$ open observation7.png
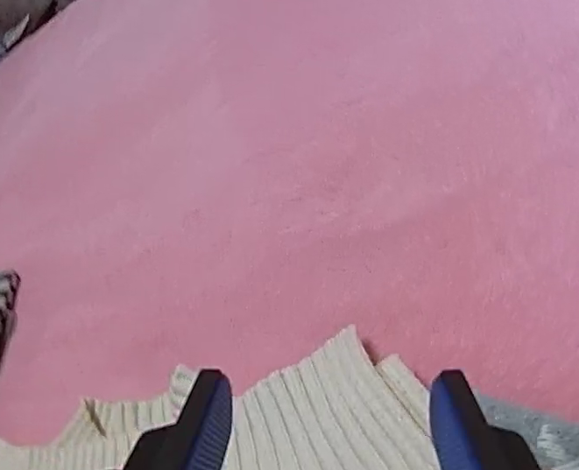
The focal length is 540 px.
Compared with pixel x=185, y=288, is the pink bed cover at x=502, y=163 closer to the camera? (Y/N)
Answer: Y
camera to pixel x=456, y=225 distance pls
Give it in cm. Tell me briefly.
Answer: Roughly 26 cm from the viewpoint.
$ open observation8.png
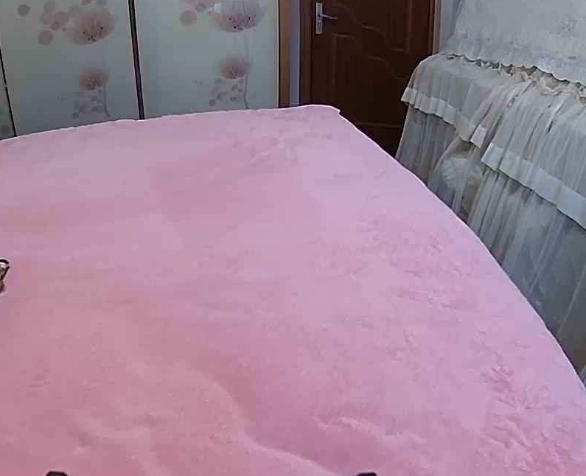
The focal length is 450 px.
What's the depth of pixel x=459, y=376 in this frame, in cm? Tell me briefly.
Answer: Depth: 47 cm.
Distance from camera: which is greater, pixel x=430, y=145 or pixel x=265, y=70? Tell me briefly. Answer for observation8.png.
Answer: Pixel x=265, y=70 is further away.
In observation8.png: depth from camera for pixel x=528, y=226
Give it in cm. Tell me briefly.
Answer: Roughly 120 cm from the viewpoint.
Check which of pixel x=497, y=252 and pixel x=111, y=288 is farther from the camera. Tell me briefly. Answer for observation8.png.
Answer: Pixel x=497, y=252 is more distant.
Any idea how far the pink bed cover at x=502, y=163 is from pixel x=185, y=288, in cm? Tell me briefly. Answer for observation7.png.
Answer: It's about 21 cm.
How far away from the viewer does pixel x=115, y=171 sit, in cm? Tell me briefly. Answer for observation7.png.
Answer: Roughly 52 cm from the viewpoint.
